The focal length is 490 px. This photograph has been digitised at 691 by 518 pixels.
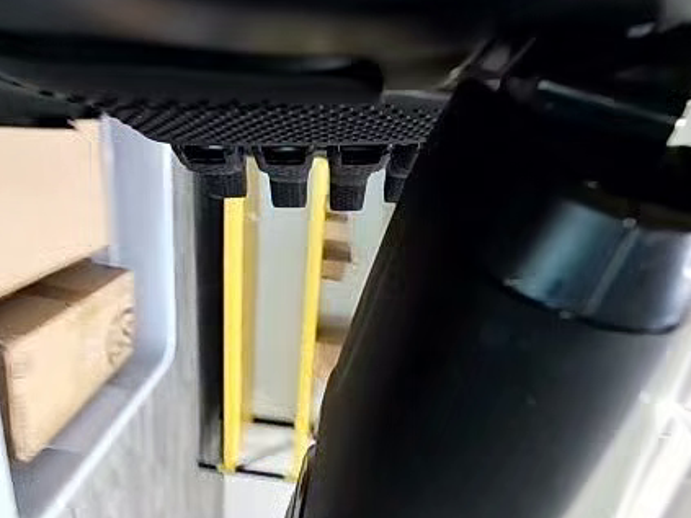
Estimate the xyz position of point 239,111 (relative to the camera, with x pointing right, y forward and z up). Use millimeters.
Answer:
(-18, 80, 24)

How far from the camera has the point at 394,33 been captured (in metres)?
0.06

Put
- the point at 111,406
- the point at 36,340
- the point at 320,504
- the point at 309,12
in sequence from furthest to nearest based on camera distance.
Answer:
the point at 111,406
the point at 36,340
the point at 320,504
the point at 309,12

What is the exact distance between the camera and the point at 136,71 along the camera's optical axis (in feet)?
0.19

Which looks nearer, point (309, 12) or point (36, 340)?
point (309, 12)

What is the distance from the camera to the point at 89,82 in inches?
2.43

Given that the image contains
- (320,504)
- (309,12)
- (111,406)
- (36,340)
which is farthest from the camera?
(111,406)

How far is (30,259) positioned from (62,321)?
0.07 meters

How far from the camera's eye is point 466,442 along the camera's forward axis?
6.6 cm

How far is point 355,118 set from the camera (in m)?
0.08

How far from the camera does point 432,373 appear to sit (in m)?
0.06

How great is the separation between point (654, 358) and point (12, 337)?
1.683 ft

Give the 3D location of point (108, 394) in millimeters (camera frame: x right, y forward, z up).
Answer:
(-295, 604, -168)

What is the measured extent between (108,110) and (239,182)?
2.93 inches

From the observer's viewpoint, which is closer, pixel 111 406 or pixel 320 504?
pixel 320 504

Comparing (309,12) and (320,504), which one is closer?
(309,12)

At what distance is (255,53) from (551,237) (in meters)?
0.04

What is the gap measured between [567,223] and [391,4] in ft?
0.10

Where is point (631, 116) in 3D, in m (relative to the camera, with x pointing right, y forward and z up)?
(0.031, 0.055, 0.016)

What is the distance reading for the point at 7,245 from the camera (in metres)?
0.47

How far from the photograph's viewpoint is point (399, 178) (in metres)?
0.15

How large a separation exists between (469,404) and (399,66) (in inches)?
1.69

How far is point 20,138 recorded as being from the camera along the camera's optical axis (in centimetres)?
46.1
